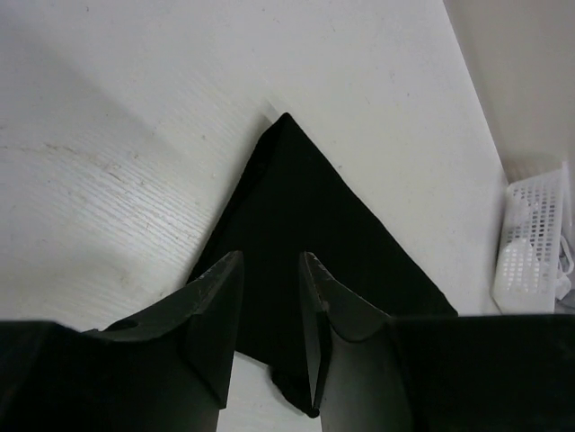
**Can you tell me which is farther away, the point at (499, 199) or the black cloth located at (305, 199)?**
My answer is the point at (499, 199).

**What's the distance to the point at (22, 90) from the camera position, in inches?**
It's about 6.0 inches away.

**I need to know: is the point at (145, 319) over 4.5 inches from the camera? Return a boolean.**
false

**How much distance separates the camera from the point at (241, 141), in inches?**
Its depth is about 9.5 inches.

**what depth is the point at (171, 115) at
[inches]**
Approximately 8.0 inches.

